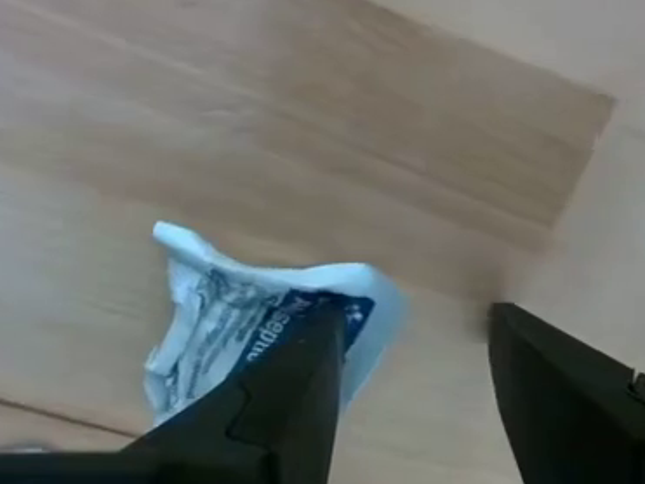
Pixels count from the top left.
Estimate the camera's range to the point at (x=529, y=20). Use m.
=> 0.086 meters
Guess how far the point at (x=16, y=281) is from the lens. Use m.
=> 0.107 meters
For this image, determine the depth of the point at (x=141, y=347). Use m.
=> 0.112 meters
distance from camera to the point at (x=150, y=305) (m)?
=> 0.108 meters
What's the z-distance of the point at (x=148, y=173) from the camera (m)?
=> 0.098 meters
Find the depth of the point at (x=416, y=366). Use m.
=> 0.112 meters
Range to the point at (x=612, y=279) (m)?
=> 0.103 meters
